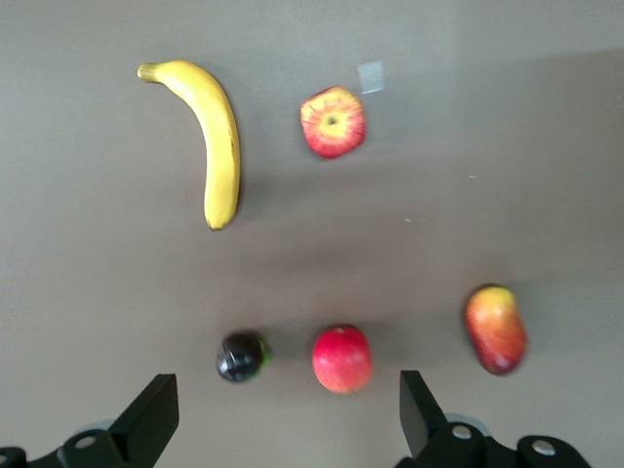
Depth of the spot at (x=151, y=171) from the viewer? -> Maybe 441 mm.
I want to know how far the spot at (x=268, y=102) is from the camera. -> Its depth is about 416 mm.
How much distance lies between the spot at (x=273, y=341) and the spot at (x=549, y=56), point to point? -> Close to 468 mm.
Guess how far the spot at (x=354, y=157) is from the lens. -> The camera is 434 mm from the spot at (x=354, y=157).
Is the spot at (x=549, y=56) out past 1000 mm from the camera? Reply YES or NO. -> NO.
